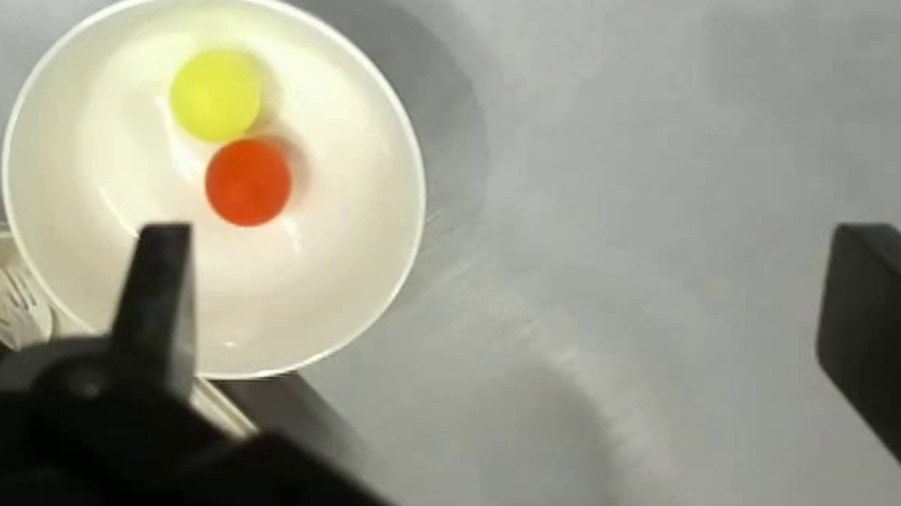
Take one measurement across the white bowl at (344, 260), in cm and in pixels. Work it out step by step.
Actual size ≈ 17.6 cm
Edges: (17, 95), (414, 260)
Size in pixels = √((414 - 17)² + (260 - 95)²) = 430 px
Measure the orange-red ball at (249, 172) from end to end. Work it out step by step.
Actual size ≈ 3.9 cm
Edges: (249, 137), (249, 226)
Size in pixels = 226 - 137 = 89 px
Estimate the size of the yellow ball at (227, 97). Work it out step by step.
Actual size ≈ 4.2 cm
Edges: (167, 97), (265, 97)
Size in pixels = 265 - 167 = 98 px
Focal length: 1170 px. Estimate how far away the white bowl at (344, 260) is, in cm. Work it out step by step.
Distance = focal length × actual size / size in pixels = 1170 × 17.6 / 430 = 47.9 cm
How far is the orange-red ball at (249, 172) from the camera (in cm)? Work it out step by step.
Distance = focal length × actual size / size in pixels = 1170 × 3.9 / 89 = 51.3 cm
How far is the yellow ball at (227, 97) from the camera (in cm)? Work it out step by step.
Distance = focal length × actual size / size in pixels = 1170 × 4.2 / 98 = 50.1 cm
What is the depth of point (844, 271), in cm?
15.4
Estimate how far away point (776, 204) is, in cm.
52.8
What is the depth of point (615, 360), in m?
0.566
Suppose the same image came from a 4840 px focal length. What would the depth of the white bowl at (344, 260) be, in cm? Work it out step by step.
Distance = focal length × actual size / size in pixels = 4840 × 17.6 / 430 = 198.1 cm
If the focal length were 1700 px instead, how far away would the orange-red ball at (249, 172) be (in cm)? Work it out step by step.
Distance = focal length × actual size / size in pixels = 1700 × 3.9 / 89 = 74.5 cm
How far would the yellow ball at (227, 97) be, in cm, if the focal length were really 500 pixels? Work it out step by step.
Distance = focal length × actual size / size in pixels = 500 × 4.2 / 98 = 21.4 cm
